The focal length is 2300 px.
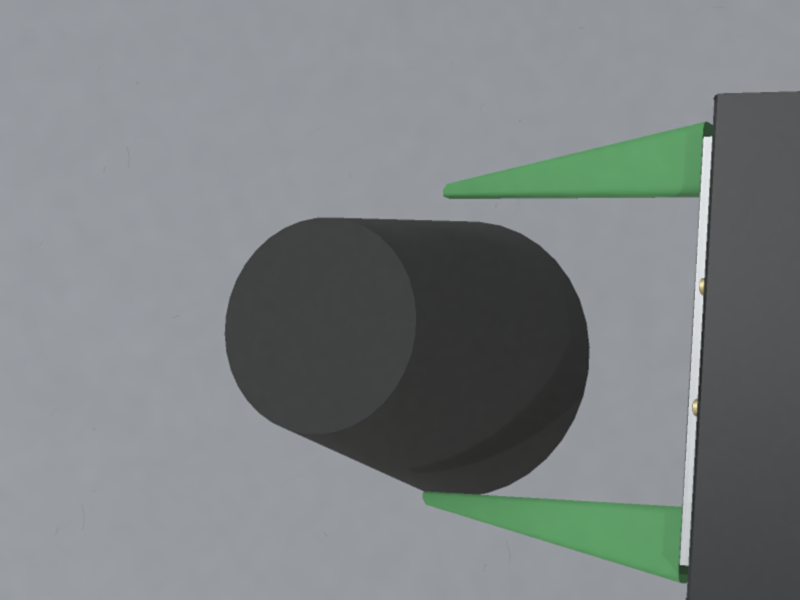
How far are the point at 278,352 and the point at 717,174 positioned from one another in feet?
0.442

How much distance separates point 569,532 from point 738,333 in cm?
7.8

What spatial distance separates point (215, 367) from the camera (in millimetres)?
1947

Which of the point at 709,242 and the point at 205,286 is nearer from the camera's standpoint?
the point at 709,242

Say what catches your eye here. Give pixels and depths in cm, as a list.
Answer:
- cup (412, 346): 64.4 cm

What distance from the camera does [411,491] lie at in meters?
1.910

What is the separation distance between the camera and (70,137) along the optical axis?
204.4 cm

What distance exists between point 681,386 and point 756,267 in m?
1.360

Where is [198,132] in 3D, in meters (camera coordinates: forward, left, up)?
(2.061, 0.180, 0.150)

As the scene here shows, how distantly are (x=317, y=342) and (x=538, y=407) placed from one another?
83 millimetres

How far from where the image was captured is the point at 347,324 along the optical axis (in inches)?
25.76

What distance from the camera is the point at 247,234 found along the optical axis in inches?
79.31

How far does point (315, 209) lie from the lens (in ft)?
6.674

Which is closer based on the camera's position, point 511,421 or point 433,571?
point 511,421

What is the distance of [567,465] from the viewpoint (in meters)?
1.937

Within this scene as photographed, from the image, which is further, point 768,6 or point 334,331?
point 768,6

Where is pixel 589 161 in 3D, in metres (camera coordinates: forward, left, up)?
(0.674, -0.055, 0.040)

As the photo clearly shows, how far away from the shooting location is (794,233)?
0.632 m
